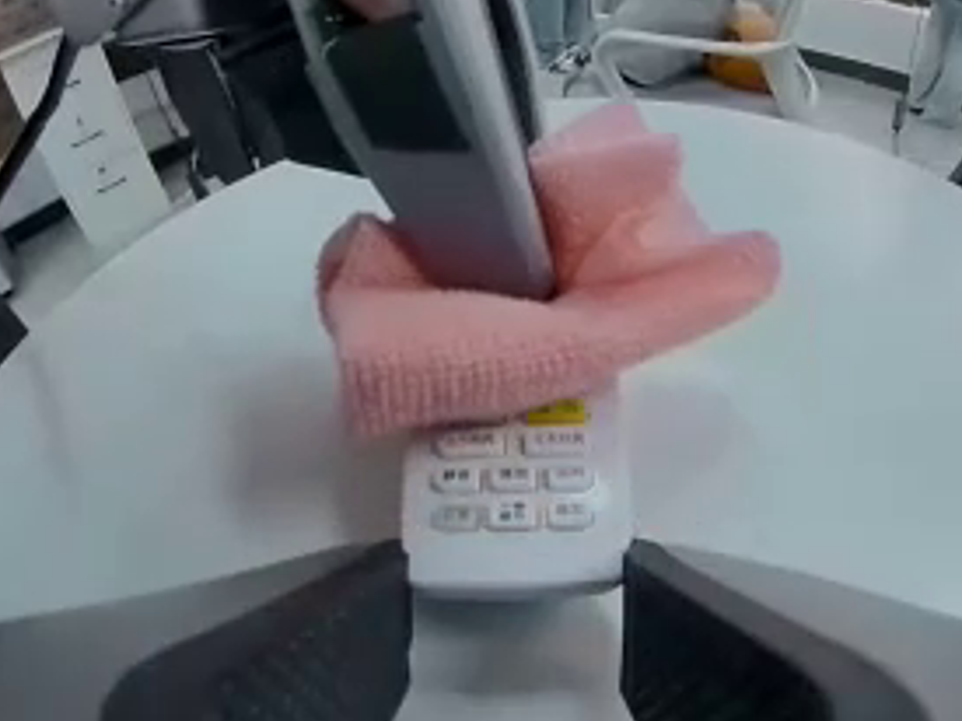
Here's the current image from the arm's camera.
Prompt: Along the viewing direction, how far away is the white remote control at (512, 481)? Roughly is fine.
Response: approximately 0.10 metres

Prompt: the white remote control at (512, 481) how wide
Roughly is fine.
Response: approximately 0.04 metres

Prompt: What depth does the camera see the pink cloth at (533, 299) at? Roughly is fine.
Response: approximately 0.13 metres

